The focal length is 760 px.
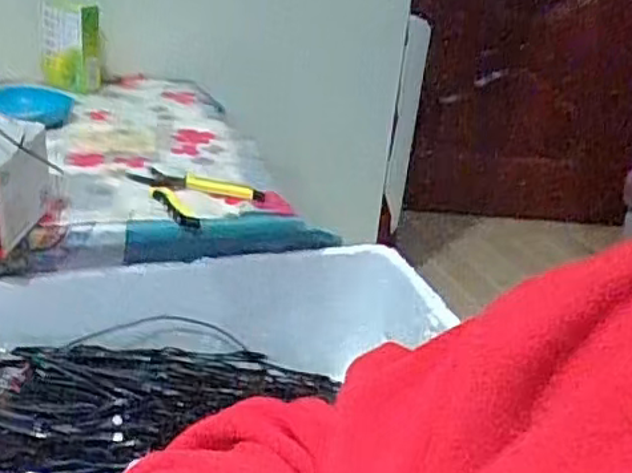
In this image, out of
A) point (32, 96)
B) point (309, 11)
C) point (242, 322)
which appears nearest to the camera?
point (309, 11)

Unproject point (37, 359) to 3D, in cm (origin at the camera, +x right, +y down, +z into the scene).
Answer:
(-27.1, 12.0, 71.4)

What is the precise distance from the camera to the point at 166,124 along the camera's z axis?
1.060 m

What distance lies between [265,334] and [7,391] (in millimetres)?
330

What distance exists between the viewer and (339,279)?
921 mm

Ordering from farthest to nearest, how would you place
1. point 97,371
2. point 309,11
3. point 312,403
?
point 309,11 → point 97,371 → point 312,403

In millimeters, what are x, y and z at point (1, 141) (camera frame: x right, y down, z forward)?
(-323, -98, 752)

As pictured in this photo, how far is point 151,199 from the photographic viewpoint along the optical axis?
0.835 m

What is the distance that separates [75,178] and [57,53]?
0.394 metres

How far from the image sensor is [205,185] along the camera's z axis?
893 millimetres

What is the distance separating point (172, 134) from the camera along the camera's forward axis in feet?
3.383

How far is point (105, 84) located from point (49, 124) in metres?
0.160

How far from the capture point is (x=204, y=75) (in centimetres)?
109.5

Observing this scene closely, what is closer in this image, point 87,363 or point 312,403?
point 312,403

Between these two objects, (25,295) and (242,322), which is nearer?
(25,295)

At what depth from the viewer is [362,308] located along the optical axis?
3.073 ft

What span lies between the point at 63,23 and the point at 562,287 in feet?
3.221

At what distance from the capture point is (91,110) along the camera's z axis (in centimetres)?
108.9

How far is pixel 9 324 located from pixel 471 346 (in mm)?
631

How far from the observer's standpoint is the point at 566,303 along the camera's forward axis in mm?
277

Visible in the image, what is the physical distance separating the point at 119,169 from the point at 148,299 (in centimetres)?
16.9

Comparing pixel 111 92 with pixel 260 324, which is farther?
pixel 111 92

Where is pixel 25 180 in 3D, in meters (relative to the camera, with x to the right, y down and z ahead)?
(-0.296, -0.058, 0.750)
